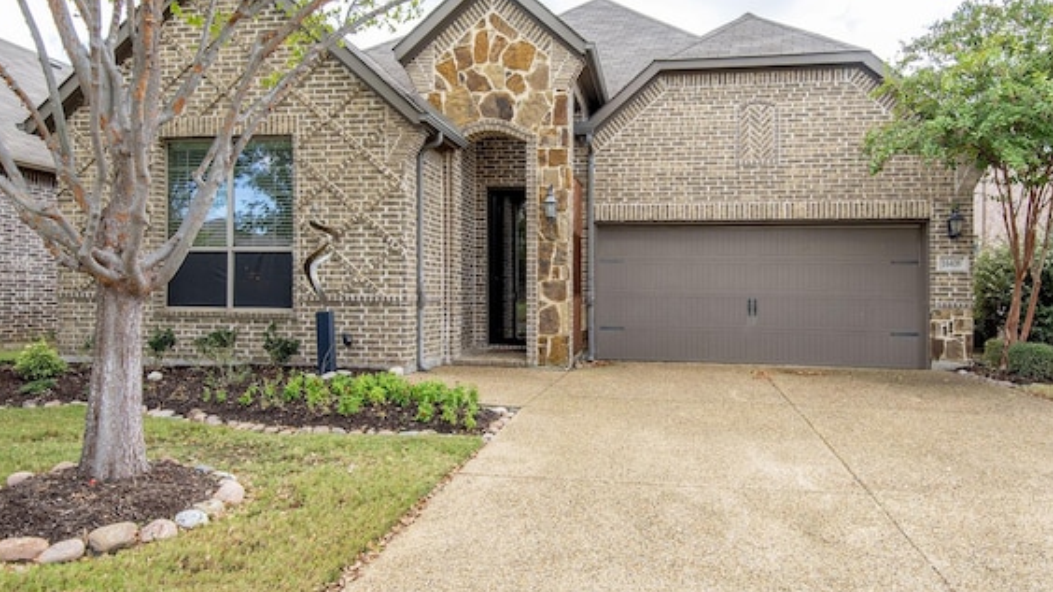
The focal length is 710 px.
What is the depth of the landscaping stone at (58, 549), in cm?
323.6
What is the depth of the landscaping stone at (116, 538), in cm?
336.5
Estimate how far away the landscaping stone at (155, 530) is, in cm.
350.0
